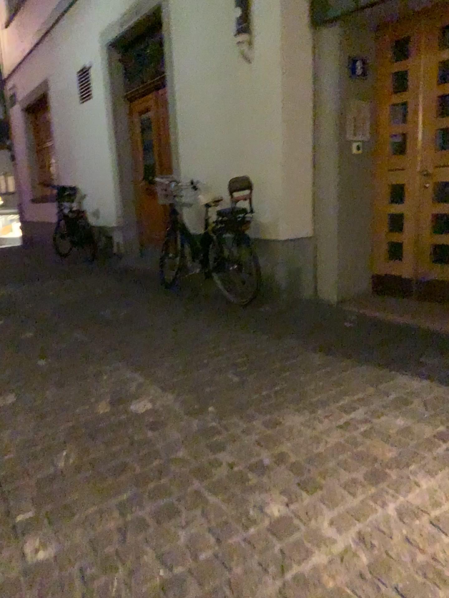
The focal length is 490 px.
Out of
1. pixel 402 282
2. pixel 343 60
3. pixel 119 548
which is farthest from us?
pixel 402 282

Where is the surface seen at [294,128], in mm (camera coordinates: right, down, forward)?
(569, -1312, 3941)

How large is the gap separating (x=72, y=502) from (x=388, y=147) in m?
3.45

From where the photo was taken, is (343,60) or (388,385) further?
(343,60)

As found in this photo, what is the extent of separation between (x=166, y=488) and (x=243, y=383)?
95 centimetres

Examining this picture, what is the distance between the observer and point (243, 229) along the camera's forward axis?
14.1ft

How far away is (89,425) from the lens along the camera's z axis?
7.73ft

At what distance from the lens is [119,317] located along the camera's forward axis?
4004 mm

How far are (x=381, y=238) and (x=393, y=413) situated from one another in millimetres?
2149

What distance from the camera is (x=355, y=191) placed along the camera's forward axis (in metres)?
4.07

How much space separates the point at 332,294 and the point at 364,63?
183cm

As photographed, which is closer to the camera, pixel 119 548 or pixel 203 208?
pixel 119 548

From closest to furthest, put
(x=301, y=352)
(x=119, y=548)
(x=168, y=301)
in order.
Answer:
(x=119, y=548), (x=301, y=352), (x=168, y=301)

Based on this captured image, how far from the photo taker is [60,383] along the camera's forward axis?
112 inches

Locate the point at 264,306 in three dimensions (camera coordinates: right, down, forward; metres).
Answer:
(0.33, 0.11, 4.04)

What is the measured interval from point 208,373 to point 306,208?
180 centimetres

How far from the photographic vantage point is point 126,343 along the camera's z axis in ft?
11.2

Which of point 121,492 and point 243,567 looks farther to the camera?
point 121,492

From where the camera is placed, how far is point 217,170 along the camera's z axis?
4641mm

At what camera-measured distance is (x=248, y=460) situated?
2.02 m

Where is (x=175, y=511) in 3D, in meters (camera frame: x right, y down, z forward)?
(-0.17, 0.78, 1.75)

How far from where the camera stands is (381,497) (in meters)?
1.75

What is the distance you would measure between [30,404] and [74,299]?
215cm
